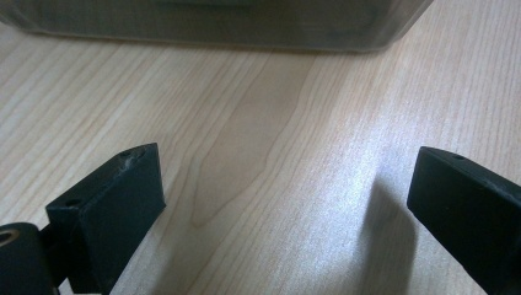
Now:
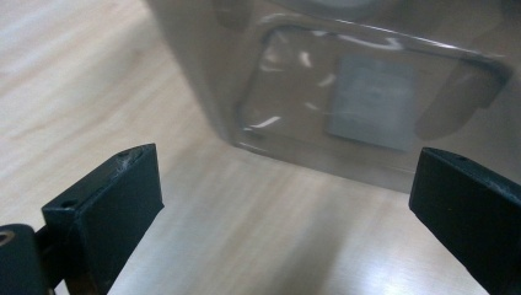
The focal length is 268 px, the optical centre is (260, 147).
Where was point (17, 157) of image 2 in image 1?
out of view
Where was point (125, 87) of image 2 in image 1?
out of view
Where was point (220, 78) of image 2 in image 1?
out of view
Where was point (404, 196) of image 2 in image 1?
[247, 54]
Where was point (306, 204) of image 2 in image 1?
[126, 82]
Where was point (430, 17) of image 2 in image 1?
out of view
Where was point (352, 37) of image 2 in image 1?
out of view
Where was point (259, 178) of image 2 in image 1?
[67, 65]
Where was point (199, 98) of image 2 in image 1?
out of view
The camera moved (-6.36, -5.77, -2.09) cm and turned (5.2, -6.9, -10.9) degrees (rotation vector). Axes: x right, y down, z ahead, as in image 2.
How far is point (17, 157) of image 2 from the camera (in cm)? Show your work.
In image 1: out of view, so can't triangulate
Depth ≈ 16.0 cm
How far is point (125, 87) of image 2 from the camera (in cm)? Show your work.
In image 1: out of view, so can't triangulate
Depth ≈ 18.4 cm
